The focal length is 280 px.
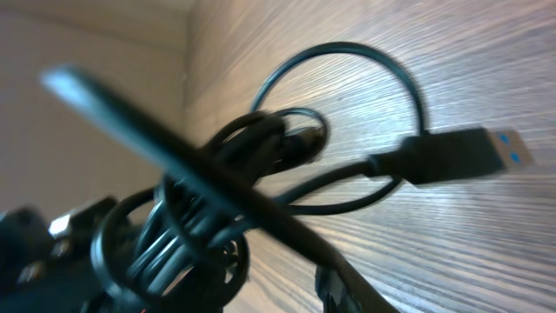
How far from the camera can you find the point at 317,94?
0.303 metres

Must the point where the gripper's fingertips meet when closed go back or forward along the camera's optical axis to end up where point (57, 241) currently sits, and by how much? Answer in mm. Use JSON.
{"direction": "forward", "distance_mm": 41}

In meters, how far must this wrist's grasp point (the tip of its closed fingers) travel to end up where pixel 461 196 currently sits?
0.146

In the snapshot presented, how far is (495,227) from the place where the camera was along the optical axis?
16.2 cm

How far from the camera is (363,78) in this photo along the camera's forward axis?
9.86 inches

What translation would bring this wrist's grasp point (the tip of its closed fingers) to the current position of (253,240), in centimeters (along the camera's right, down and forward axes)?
(-3.2, 8.8, 31.4)

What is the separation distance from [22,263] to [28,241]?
17 mm

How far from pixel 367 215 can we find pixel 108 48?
0.732 meters

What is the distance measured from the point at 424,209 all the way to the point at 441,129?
0.185 feet

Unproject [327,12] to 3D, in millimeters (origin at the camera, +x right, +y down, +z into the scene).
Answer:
(55, -150, 294)

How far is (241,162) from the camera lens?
0.101m

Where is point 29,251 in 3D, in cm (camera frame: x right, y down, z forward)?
(-10.9, 4.2, 12.4)

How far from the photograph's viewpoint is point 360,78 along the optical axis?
0.828 feet

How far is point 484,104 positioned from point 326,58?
0.160 metres

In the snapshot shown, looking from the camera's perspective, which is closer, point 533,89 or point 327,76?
point 533,89

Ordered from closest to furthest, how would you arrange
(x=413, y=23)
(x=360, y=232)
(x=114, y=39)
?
(x=413, y=23) < (x=360, y=232) < (x=114, y=39)

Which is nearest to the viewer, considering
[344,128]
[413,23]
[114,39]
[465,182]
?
[465,182]

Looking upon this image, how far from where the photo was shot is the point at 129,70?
27.73 inches

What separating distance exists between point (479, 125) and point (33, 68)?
2.642ft

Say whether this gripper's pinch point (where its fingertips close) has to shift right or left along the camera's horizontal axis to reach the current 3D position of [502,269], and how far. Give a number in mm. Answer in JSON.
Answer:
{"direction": "right", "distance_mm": 130}

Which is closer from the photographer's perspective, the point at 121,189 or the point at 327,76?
the point at 327,76

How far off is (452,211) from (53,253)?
0.224 m

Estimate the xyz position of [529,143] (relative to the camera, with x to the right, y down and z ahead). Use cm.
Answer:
(13.8, -0.7, 15.2)

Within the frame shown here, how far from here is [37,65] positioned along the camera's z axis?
2.011 feet

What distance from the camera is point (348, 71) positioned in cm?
26.5

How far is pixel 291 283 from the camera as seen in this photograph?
32.6cm

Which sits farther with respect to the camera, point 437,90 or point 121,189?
point 121,189
